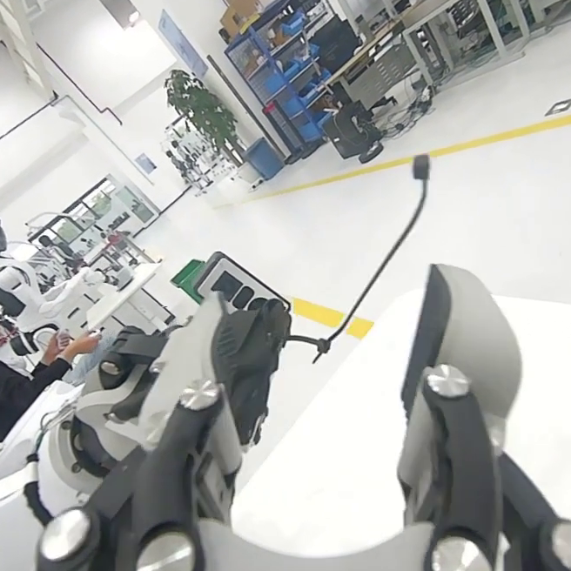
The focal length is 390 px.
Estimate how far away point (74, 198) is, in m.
5.613
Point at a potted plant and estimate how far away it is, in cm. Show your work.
Position in the image: (189, 97)
Edge pixels: (168, 76), (239, 145)
Apparent size = √((239 − 168)² + (145 − 76)²) = 99 px
Real size ≈ 121.7 cm
Distance = focal length × real size / apparent size = 390 × 121.7 / 99 = 479.4 cm
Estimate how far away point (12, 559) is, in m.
0.239
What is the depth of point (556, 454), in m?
0.310
